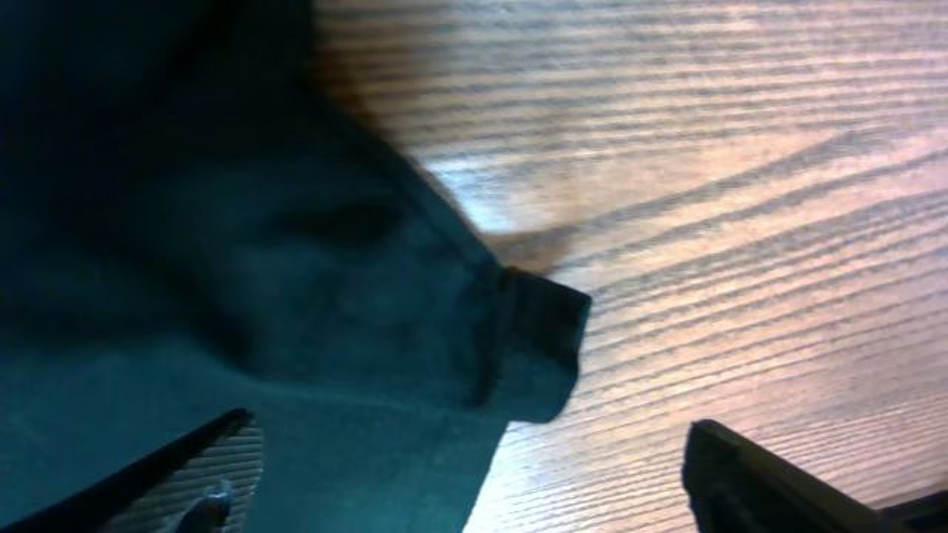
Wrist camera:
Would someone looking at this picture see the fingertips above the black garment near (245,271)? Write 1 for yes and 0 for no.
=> 0
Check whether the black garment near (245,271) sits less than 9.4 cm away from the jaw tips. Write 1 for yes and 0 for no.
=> 1
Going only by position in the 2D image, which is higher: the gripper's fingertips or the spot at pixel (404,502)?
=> the gripper's fingertips
